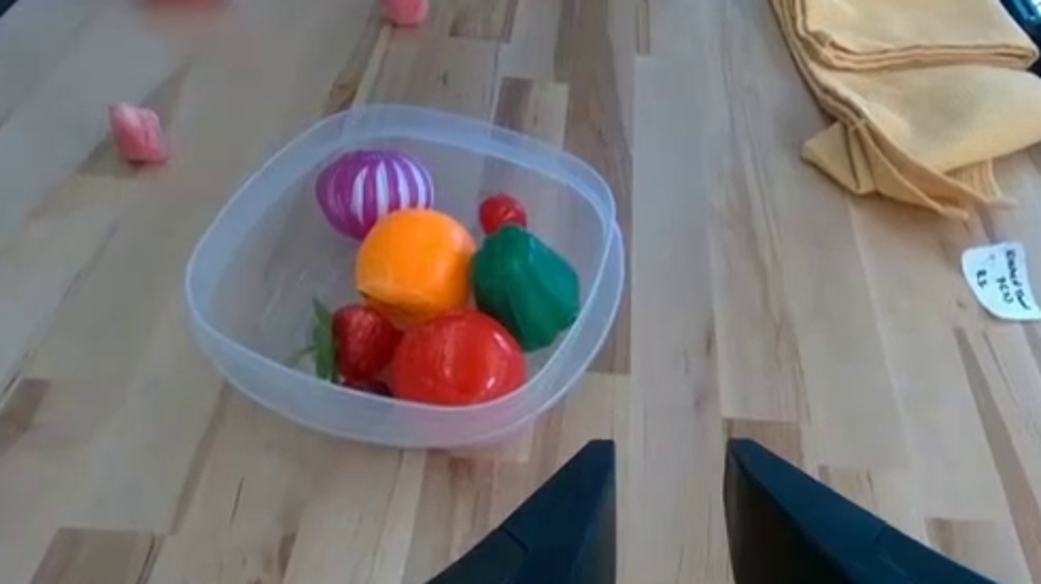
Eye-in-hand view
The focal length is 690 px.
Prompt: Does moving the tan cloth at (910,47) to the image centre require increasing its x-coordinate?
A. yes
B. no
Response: B.

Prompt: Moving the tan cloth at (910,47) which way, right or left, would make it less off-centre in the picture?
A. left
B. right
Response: A.

